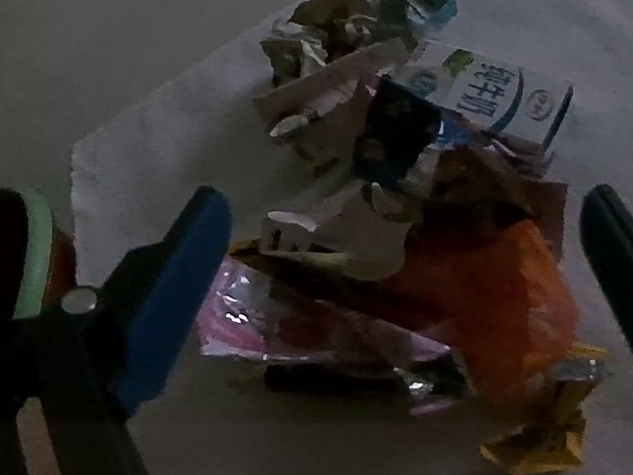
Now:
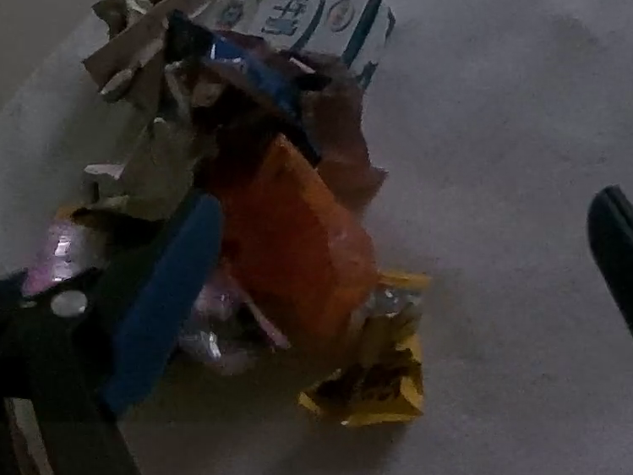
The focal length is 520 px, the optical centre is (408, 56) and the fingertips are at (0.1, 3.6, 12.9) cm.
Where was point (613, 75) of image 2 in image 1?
out of view
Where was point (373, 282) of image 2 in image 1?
[558, 351]
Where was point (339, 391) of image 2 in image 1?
[516, 444]
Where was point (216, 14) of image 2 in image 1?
[405, 80]
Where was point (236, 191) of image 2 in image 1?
[451, 261]
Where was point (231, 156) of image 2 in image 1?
[437, 226]
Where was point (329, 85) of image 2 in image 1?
[529, 170]
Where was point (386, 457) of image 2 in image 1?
out of view
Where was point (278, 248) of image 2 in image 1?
[485, 314]
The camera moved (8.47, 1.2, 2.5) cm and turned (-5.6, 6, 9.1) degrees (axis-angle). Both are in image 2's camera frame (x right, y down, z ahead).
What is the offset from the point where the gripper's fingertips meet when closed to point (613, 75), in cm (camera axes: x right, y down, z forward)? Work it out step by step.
Same point in image 1: out of view, so can't triangulate
Depth ≈ 24.8 cm
Right of the camera ≈ 10.4 cm
Down from the camera ≈ 1.0 cm
From the fingertips = (right, down, depth) - fingertips = (10.4, 1.0, 24.8) - (0.1, 3.6, 12.9) = (10.3, -2.6, 11.9) cm
Between the fingers? no
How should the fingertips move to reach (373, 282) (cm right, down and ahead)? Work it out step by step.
Same point in image 1: (558, 351)
Lens distortion: too large to triangulate
Depth ≈ 20.0 cm
Right of the camera ≈ -1.4 cm
Down from the camera ≈ 9.4 cm
From the fingertips = (right, down, depth) - fingertips = (-1.4, 9.4, 20.0) - (0.1, 3.6, 12.9) = (-1.5, 5.8, 7.1) cm
Between the fingers? no
